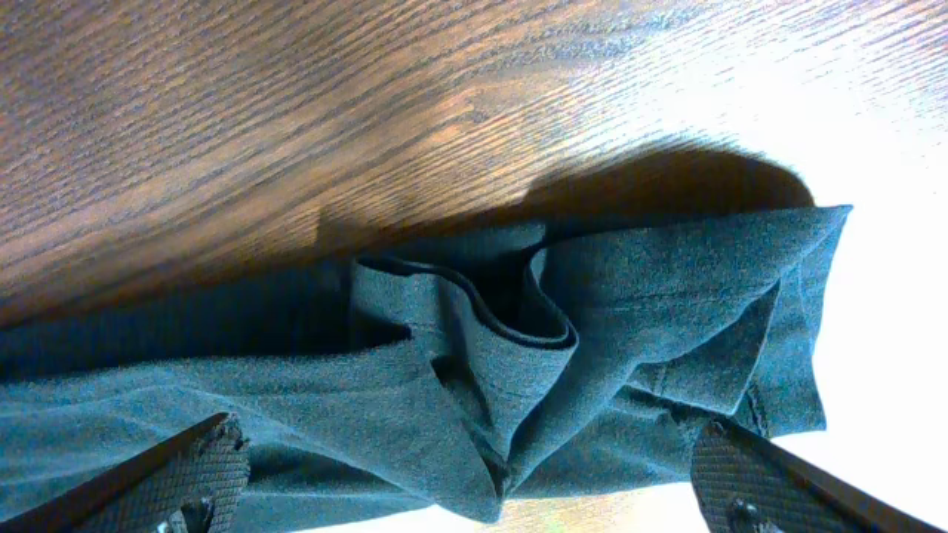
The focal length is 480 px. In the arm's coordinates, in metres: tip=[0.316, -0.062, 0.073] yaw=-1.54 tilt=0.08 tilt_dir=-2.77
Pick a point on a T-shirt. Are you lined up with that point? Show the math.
T-shirt: at (439, 422)
Spot straight below the gripper: (465, 283)
Gap right in the image ~ -0.010 m
Gap up in the image ~ -0.056 m
Image right, in the arm's axes = (cos(yaw), sin(yaw)) = (cos(-1.54), sin(-1.54)) = (0.031, -1.000)
Image up, in the arm's axes = (-sin(yaw), cos(yaw)) = (1.000, 0.031)
Move = gap right * image right + gap up * image up = -0.010 * (0.031, -1.000) + (-0.056) * (1.000, 0.031) = (-0.056, 0.008) m
New position = tip + move = (0.316, -0.062) + (-0.056, 0.008) = (0.260, -0.054) m
Distance to move = sqrt((-0.056)**2 + 0.008**2) = 0.057 m
Lined up (within 0.02 m)? 0.057 >= 0.02, so no
